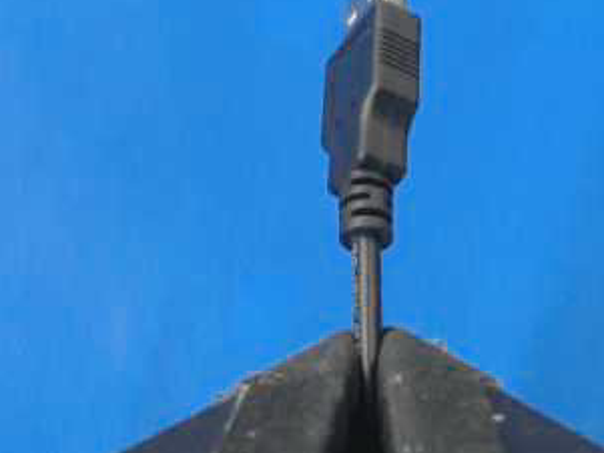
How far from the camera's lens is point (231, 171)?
0.246m

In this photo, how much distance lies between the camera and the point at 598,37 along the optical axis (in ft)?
0.869

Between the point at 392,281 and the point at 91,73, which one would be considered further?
the point at 91,73

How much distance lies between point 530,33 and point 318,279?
0.072 m

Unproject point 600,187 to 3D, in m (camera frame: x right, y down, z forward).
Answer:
(0.057, -0.007, 0.245)

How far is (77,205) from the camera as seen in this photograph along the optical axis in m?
0.242

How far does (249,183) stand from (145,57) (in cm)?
3.6

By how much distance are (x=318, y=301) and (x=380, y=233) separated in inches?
3.43

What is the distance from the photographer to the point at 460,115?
25.4 centimetres

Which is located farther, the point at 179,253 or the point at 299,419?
the point at 179,253

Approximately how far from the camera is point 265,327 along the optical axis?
0.750ft

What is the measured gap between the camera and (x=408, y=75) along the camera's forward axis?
5.92 inches

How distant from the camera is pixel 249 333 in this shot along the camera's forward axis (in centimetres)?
22.8

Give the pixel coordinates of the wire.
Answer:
[368, 273]

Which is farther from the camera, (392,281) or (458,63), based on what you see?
(458,63)

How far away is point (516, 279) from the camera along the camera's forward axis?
234mm

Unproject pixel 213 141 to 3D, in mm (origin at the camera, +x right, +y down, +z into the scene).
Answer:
(-17, -16, 250)

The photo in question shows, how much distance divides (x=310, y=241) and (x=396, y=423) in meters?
0.124
